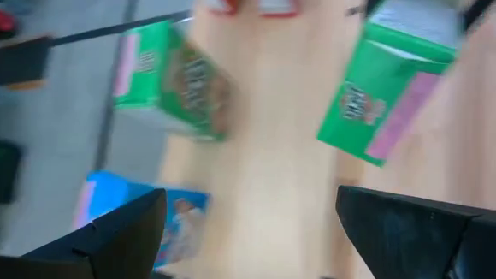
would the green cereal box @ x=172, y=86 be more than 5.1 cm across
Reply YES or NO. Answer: YES.
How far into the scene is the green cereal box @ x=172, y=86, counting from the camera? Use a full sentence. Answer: The z-distance from the camera to the green cereal box @ x=172, y=86 is 22.5 cm.
